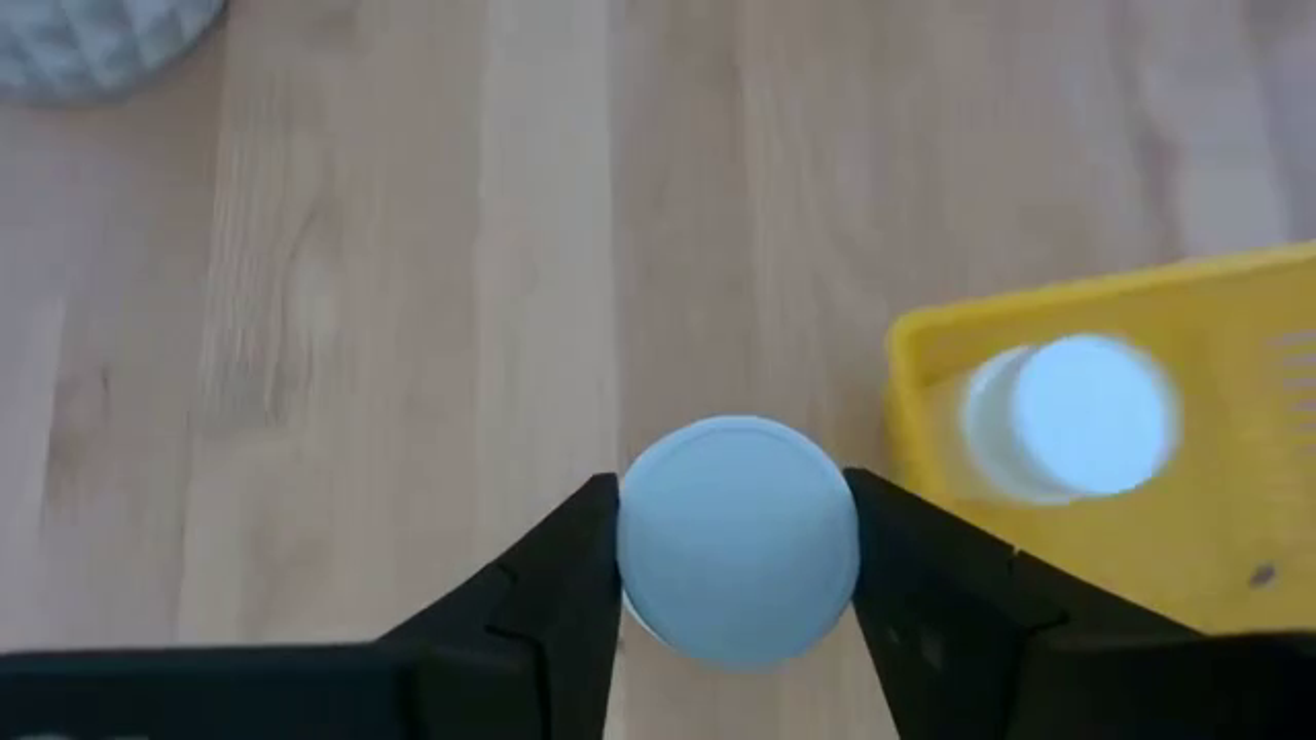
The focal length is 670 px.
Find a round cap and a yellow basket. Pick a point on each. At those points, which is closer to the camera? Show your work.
Round cap: at (737, 525), depth ≈ 8.9 cm
Yellow basket: at (1199, 543), depth ≈ 20.4 cm
Compare the depths: 8.9 < 20.4
Closer to the camera: round cap
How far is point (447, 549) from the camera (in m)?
0.204
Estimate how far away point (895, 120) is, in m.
0.228
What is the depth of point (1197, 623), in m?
0.200
